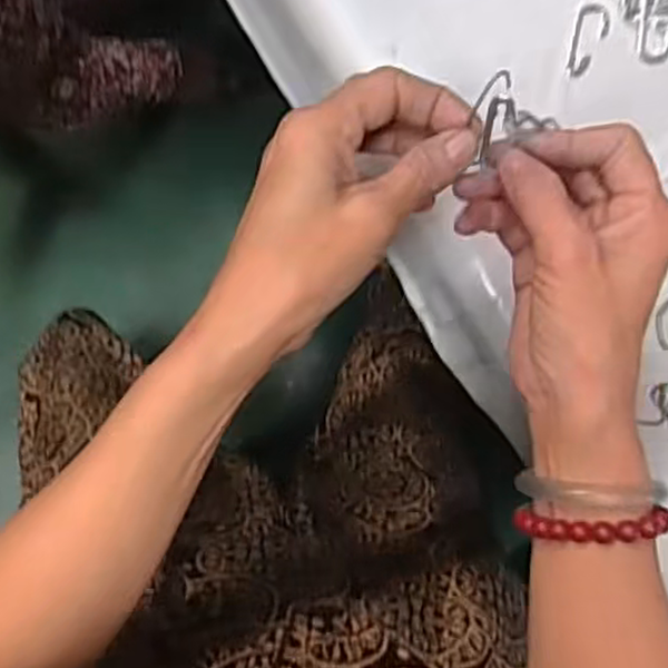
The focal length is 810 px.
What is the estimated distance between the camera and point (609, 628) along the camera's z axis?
34.6cm

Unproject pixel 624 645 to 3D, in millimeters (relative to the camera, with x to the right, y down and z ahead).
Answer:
(127, 138, 343)

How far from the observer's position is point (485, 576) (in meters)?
0.519

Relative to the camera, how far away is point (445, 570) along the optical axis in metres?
0.517

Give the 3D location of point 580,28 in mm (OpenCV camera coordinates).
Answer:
(128, -154, 468)

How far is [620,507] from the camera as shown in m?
0.339

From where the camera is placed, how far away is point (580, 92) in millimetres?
467

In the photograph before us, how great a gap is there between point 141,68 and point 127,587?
829 millimetres

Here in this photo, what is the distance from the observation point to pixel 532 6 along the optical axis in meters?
0.465

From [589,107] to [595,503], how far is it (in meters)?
0.227

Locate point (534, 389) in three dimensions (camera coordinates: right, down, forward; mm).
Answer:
(86, 26, 353)

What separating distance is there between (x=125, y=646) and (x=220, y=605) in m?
0.060

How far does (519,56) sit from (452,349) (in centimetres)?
16.0

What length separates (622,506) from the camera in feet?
1.113

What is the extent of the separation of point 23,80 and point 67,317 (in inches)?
8.43

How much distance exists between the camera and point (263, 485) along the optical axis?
22.44 inches

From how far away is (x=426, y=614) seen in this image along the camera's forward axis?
47.4cm

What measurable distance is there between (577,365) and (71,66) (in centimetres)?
70.0

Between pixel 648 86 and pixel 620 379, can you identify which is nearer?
pixel 620 379
